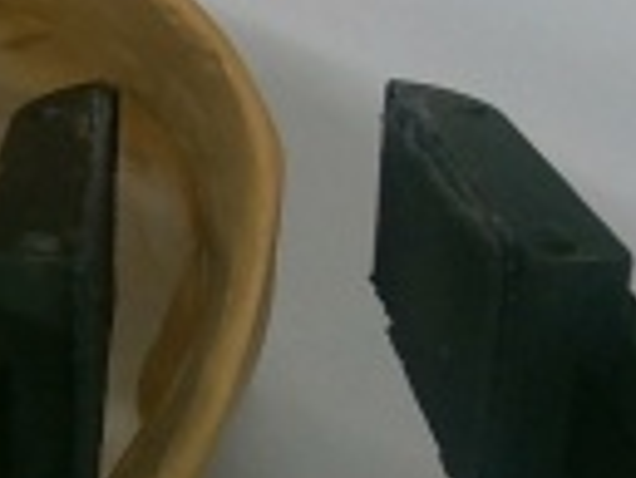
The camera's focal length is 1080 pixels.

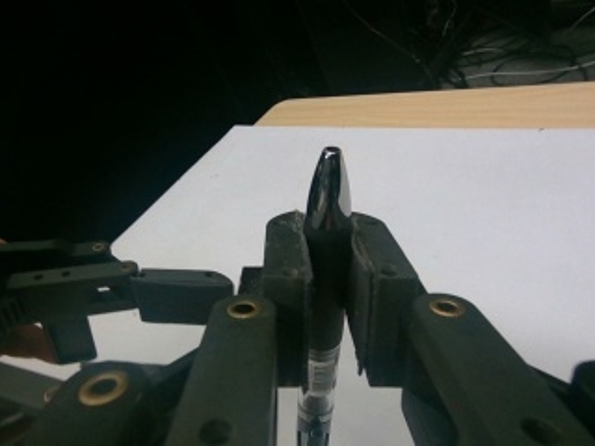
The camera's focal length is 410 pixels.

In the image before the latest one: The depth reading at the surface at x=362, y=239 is 16.0 centimetres.
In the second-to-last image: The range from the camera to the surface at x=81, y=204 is 7.6 centimetres.
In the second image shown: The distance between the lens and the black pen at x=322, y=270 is 9.3 centimetres.
